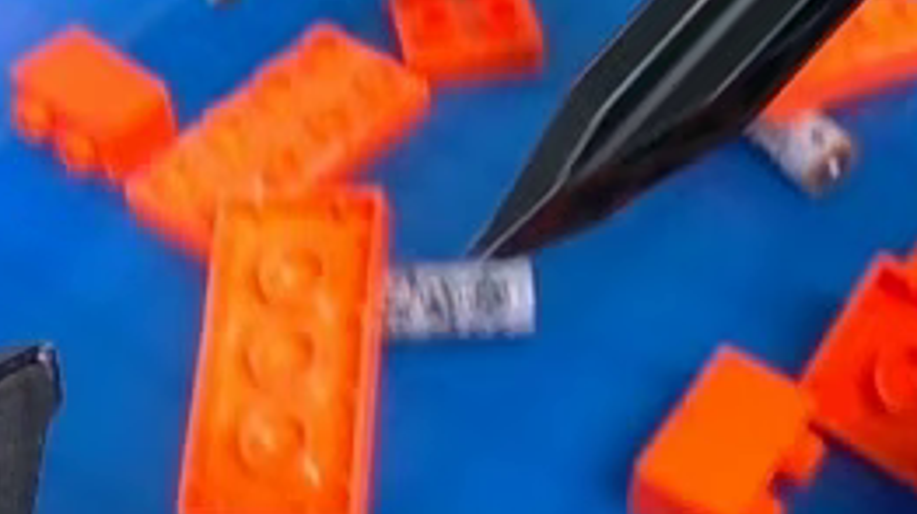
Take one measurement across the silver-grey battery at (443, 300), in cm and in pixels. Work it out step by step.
Actual size ~ 2.6 cm
Opposite edges: (385, 303), (532, 297)
Size in pixels = sqrt((532 - 385)**2 + (303 - 297)**2) = 147 px
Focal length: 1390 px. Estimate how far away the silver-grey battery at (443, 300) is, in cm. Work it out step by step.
Distance from the camera = focal length * actual size / size in pixels = 1390 * 2.6 / 147 = 24.6 cm
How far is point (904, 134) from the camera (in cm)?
28.0
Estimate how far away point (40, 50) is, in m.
0.285
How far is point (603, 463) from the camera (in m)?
0.234
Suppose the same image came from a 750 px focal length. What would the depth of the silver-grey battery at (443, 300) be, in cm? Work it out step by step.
Distance from the camera = focal length * actual size / size in pixels = 750 * 2.6 / 147 = 13.3 cm
